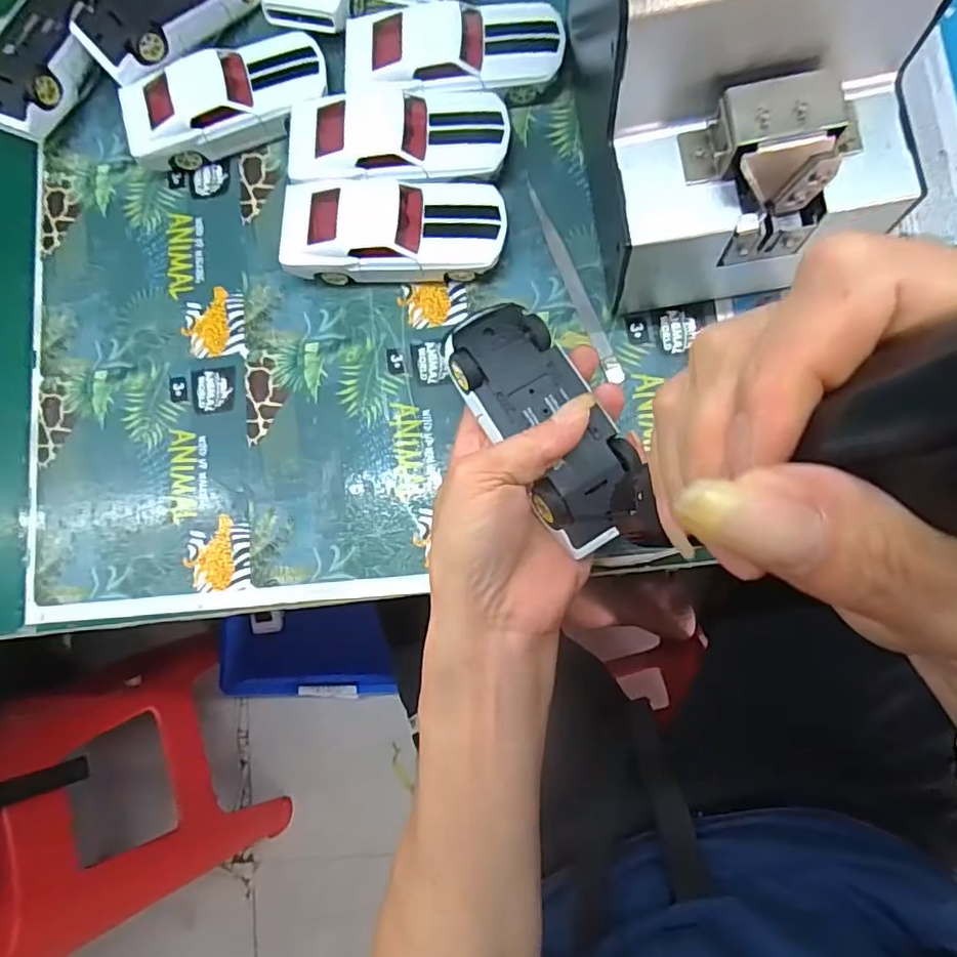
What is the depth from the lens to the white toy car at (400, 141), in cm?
35.1
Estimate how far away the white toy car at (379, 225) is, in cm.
34.4
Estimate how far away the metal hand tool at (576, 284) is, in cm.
34.5
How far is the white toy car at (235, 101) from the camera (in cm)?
36.6
